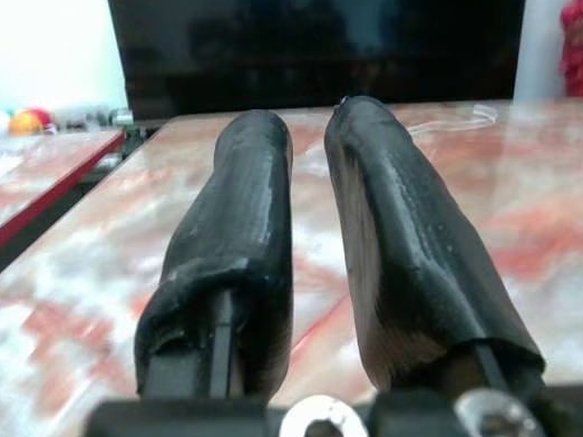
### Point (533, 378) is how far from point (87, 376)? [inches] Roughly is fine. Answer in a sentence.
Measured point to point, point (87, 376) and point (533, 378) are 11 in apart.

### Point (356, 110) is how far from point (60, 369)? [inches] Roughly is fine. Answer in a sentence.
Measured point to point, point (60, 369) and point (356, 110) are 11 in apart.

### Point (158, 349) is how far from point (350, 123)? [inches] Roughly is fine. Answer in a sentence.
Measured point to point, point (350, 123) and point (158, 349) are 2 in apart.

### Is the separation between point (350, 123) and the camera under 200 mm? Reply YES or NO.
YES

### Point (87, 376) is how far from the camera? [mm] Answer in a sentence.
From the viewpoint of this photo, point (87, 376) is 289 mm away.

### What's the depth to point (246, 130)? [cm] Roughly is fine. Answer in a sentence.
The camera sees point (246, 130) at a depth of 9 cm.

